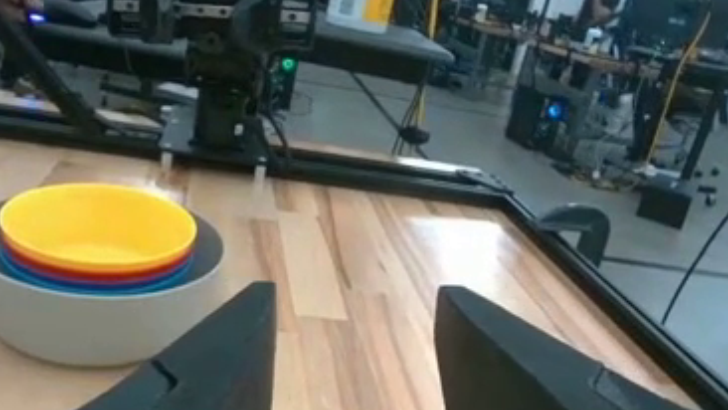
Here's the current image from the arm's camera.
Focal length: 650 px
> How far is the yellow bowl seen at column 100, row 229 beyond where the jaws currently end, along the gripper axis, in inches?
11.8 inches
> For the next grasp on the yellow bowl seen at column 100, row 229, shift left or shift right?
left
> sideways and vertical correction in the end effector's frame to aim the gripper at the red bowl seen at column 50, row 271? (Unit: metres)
0.150 metres left, then 0.104 metres down
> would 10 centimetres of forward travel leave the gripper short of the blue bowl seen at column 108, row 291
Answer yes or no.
yes
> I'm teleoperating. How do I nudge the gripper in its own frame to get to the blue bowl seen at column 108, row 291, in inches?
4.8 inches left, then 4.6 inches down, then 8.6 inches forward
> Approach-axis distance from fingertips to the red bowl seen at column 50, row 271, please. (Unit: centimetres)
21.6 centimetres
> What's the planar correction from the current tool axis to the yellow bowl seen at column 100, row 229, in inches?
5.9 inches left, then 4.6 inches down
